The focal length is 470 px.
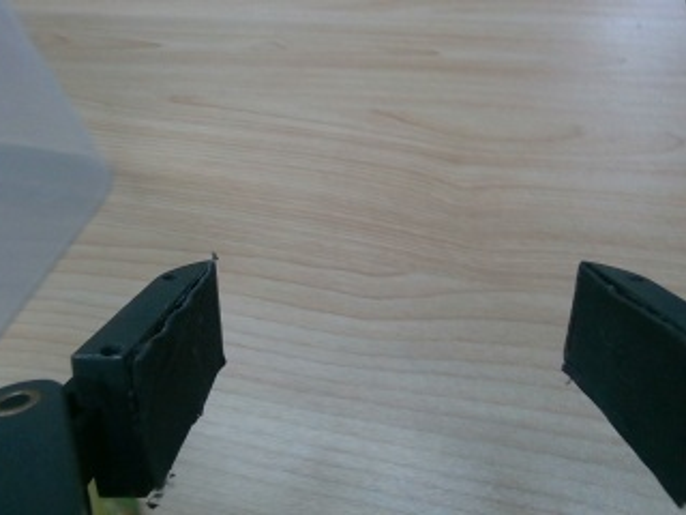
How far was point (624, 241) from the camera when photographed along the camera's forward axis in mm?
171

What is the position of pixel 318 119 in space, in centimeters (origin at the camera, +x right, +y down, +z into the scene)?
(-1.2, -7.0, 23.6)

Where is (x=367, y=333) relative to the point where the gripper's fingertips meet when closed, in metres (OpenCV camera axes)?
(-0.003, 0.020, 0.049)

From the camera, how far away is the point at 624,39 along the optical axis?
0.822 ft

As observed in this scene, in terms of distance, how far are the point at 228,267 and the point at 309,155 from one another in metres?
0.07

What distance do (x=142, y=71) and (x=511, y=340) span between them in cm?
26.1

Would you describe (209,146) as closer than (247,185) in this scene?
No

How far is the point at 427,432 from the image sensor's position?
139 millimetres

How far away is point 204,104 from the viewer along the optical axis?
0.26 meters

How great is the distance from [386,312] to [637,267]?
0.09 metres

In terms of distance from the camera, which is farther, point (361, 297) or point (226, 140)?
point (226, 140)

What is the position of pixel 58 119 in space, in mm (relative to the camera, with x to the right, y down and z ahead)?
(-119, -58, 197)

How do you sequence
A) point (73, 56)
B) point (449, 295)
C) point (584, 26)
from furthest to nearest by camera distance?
1. point (73, 56)
2. point (584, 26)
3. point (449, 295)

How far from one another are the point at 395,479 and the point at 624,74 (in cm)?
22.6

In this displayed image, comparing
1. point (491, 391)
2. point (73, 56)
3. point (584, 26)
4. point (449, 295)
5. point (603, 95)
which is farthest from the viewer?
point (73, 56)

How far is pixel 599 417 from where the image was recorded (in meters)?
0.14

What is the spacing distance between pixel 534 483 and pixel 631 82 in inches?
7.94

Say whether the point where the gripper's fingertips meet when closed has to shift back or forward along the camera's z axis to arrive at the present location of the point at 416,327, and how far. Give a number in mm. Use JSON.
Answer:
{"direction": "forward", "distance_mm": 48}

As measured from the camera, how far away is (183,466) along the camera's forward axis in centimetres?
14.1

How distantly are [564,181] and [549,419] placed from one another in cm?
10.2

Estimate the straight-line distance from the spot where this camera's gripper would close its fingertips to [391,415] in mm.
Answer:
53

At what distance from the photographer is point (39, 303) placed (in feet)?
0.61

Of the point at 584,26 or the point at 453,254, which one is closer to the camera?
the point at 453,254

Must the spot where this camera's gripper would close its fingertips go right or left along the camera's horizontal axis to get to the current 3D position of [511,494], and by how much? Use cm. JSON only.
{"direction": "right", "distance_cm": 3.5}

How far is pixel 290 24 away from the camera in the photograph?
30.0cm

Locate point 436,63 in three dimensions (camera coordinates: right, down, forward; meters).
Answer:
(0.052, -0.107, 0.255)

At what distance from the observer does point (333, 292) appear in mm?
172
